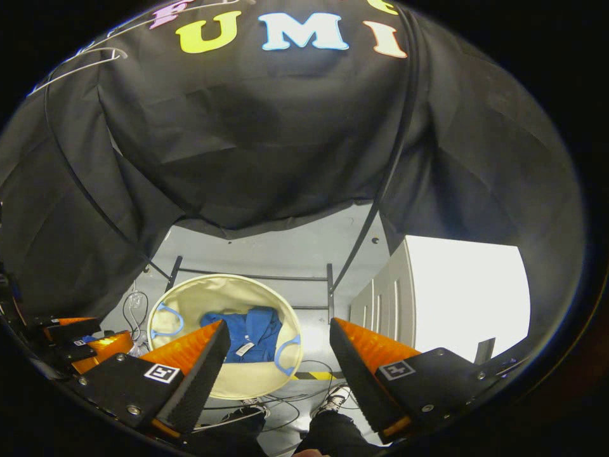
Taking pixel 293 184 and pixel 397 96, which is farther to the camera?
pixel 293 184

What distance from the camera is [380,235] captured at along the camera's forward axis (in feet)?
3.860

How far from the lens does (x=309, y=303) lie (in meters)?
0.908

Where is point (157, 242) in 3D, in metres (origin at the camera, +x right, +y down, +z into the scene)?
(-0.954, 0.102, 1.074)

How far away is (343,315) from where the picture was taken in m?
0.863

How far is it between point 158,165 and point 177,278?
2.364ft

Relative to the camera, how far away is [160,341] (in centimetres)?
34.2

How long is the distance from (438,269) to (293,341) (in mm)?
376

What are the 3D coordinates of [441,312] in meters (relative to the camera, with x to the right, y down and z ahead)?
(0.281, 0.183, 0.306)

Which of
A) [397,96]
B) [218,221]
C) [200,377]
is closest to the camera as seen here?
[200,377]

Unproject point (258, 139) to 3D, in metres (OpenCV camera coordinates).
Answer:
(-0.193, -0.452, 0.811)

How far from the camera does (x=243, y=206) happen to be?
43.24 inches

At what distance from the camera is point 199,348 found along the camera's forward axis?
0.092 m

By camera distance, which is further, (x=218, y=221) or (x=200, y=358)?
(x=218, y=221)

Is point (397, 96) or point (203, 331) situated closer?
point (203, 331)

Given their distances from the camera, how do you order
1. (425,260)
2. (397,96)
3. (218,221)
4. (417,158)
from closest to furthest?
(425,260) → (397,96) → (417,158) → (218,221)

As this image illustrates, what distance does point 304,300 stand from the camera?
0.916m

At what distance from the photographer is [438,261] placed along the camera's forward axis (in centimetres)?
38.7

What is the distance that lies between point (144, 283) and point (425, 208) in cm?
173.5

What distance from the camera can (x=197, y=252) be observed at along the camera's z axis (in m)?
1.085

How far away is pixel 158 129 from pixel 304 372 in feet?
4.642

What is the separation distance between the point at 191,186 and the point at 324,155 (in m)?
0.707

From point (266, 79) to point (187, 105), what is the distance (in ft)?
1.202
